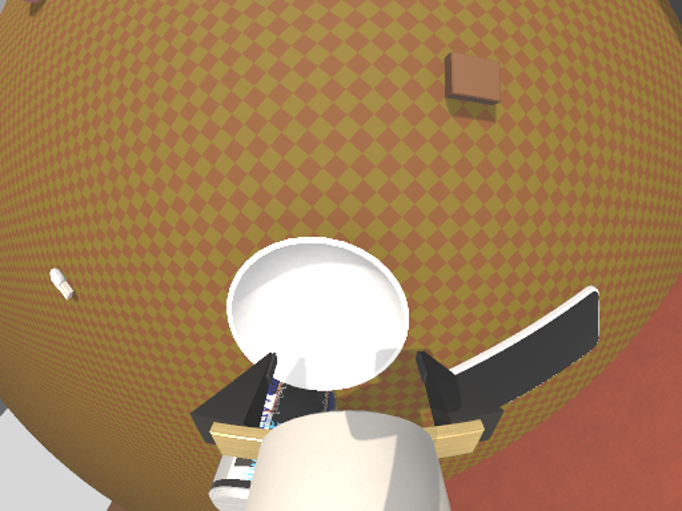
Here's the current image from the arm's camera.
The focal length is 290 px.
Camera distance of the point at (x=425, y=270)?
Around 0.176 m
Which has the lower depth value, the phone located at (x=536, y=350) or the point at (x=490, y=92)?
The point at (x=490, y=92)
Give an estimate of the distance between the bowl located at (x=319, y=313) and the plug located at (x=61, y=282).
Around 0.258 m
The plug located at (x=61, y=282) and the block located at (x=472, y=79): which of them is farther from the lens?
The plug
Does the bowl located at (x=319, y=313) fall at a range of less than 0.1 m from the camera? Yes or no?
No
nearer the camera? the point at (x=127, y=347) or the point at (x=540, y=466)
The point at (x=127, y=347)
